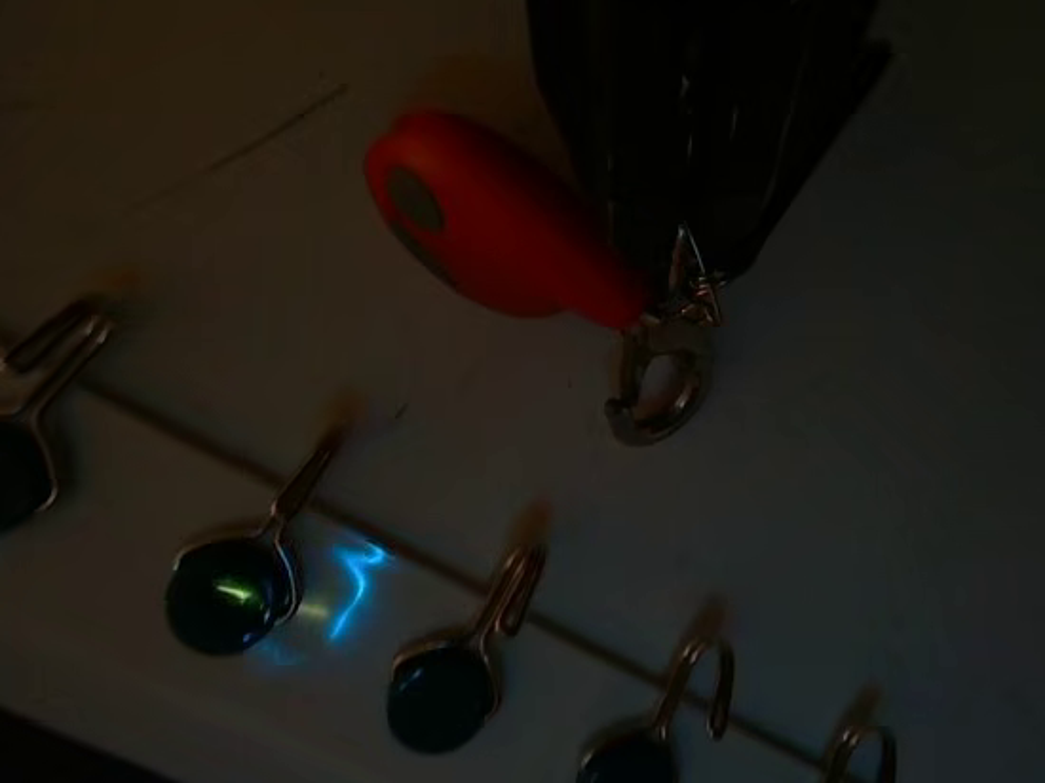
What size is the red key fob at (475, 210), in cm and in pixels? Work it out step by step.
Physical span ≈ 4.2 cm
Endpoints: (381, 139), (628, 324)
Span in pixels = √((628 − 381)² + (324 − 139)²) = 309 px
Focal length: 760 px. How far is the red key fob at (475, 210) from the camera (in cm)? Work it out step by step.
Distance = focal length × physical span ÷ span in pixels = 760 × 4.2 ÷ 309 = 10.3 cm
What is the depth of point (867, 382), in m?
0.136
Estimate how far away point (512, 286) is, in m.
0.114
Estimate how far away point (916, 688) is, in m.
0.148
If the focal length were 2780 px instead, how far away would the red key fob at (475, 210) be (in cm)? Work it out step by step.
Distance = focal length × physical span ÷ span in pixels = 2780 × 4.2 ÷ 309 = 37.8 cm
